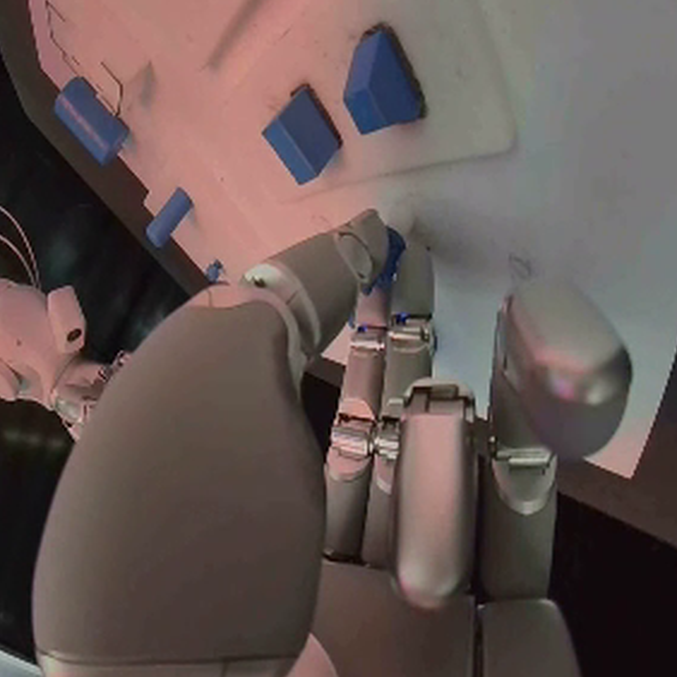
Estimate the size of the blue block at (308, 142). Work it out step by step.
Actual size ~ 2.1 cm
Endpoints: (284, 108), (326, 167)
Size in pixels = sqrt((326 - 284)**2 + (167 - 108)**2) = 72 px
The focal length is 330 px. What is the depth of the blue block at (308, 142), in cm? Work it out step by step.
Distance = focal length * actual size / size in pixels = 330 * 2.1 / 72 = 9.6 cm
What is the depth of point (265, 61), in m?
0.095
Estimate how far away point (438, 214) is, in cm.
11.0
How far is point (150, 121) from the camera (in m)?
0.190
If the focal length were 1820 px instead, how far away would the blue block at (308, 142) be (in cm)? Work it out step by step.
Distance = focal length * actual size / size in pixels = 1820 * 2.1 / 72 = 53.1 cm
